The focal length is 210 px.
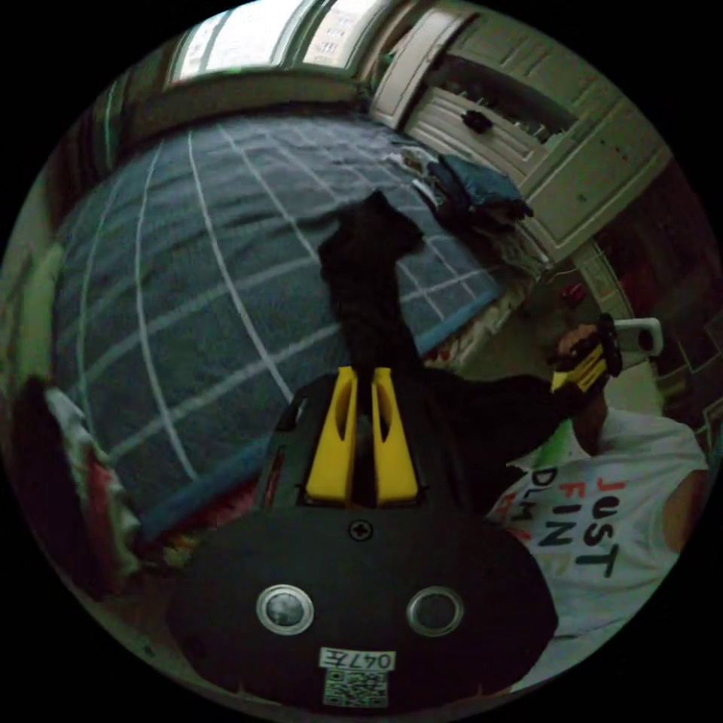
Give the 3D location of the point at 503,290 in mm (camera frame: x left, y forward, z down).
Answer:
(-548, 691, -301)

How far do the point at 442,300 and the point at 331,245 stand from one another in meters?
0.314

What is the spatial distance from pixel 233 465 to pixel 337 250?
1.495ft

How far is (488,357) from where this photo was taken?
1.290 m

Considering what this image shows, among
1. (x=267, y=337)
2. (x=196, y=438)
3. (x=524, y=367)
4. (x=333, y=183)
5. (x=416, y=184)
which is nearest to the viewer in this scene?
(x=196, y=438)

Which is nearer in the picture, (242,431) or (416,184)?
(242,431)

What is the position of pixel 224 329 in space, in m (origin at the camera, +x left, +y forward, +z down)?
(0.240, 0.316, -0.065)

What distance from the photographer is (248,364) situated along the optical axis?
1.027ft

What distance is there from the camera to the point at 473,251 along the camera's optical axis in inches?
27.54

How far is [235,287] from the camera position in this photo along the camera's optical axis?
34.6 cm

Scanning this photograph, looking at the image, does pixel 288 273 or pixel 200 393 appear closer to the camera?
pixel 200 393

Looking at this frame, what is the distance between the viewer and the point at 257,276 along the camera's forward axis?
36.9 cm

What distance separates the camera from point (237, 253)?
0.368 meters

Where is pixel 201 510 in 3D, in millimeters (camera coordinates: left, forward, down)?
(242, 214, 213)

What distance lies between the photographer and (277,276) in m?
0.385

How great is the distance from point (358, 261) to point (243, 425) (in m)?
0.383

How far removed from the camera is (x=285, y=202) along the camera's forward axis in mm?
466

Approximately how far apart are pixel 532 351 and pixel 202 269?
221.8cm

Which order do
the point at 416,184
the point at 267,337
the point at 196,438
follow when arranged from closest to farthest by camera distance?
the point at 196,438 < the point at 267,337 < the point at 416,184

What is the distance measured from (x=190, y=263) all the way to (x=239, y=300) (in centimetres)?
16.3

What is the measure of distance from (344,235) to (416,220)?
375 millimetres

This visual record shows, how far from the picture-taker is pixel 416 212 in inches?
26.05
